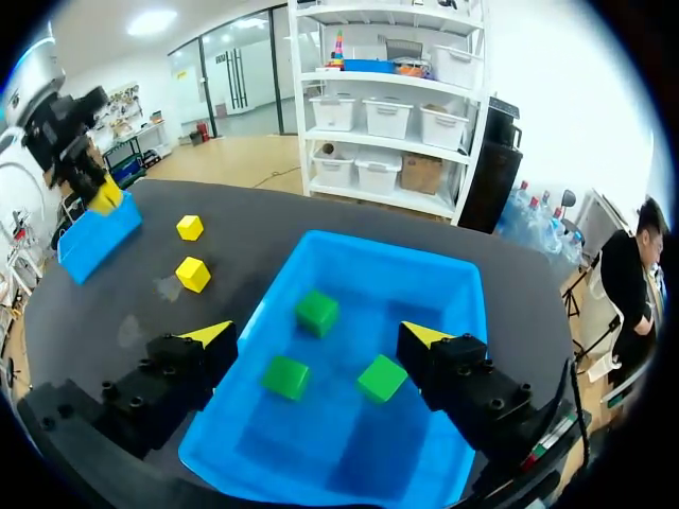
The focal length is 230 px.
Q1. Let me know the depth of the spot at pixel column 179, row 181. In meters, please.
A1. 0.507 m.

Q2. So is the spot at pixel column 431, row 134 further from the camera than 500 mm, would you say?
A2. Yes.

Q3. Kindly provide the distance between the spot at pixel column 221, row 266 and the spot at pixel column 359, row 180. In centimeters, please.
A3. 138.0 cm.

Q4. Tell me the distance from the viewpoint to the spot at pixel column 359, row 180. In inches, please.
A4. 59.7 in.

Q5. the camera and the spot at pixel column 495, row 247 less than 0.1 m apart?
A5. No.

